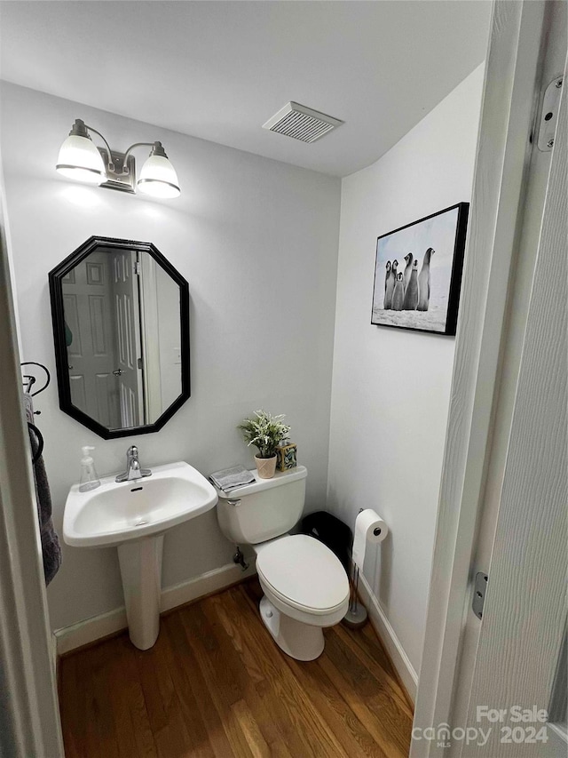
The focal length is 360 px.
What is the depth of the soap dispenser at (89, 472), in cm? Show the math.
Edges: (83, 446), (90, 490)
Actual size ≈ 19.2 cm
Size in the image = √((90 - 83)² + (490 - 446)²) = 45 px
Depth = focal length × actual size / size in the image = 360 × 19.2 / 45 = 153.6 cm
